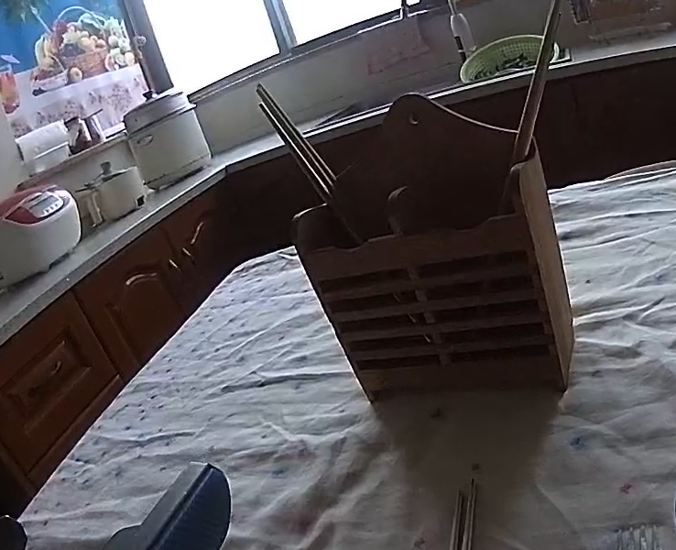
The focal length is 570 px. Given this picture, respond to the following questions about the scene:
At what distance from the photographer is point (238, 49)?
2375mm

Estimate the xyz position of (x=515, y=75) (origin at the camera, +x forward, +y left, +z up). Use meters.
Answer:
(1.332, -0.435, 0.517)

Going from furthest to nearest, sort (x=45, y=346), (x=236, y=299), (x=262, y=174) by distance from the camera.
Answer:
(x=262, y=174) → (x=45, y=346) → (x=236, y=299)

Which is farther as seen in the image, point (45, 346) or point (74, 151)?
point (74, 151)

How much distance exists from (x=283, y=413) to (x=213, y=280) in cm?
127.0

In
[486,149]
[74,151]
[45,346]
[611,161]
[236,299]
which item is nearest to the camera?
[486,149]

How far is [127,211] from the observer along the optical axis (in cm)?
163.5

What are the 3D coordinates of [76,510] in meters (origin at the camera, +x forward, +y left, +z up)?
(0.404, 0.226, -0.186)

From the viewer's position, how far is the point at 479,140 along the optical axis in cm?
33.3

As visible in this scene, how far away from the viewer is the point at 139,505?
0.38 metres

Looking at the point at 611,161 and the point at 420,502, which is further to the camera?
the point at 611,161

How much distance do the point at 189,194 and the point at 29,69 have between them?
1007mm

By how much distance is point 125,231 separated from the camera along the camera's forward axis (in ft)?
4.50

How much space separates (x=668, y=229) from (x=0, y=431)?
1154 mm

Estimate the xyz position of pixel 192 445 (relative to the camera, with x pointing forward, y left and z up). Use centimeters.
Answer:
(42.6, 11.9, -13.2)

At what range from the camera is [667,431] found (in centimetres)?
24.9

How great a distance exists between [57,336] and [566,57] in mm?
1484

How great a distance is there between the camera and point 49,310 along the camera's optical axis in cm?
112.9

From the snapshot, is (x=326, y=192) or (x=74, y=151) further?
(x=74, y=151)

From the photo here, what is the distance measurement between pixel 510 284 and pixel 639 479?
0.13 metres

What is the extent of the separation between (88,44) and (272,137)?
39.15 inches

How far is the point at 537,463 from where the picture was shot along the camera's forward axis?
10.75 inches

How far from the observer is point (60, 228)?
4.470 ft
